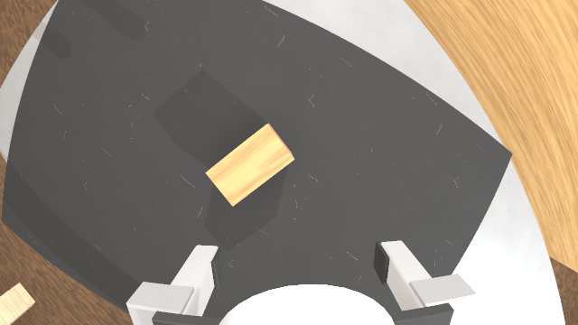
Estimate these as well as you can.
The separation between the fingertips and the point at (371,46) measures 9.7 inches.
For the TCP to aim directly at the block located at (250,164), the required in-plane correction is 1.6 inches to the left and 1.3 inches up.
The TCP must translate sideways to align with the point at (223,214), by 3.1 inches to the left.
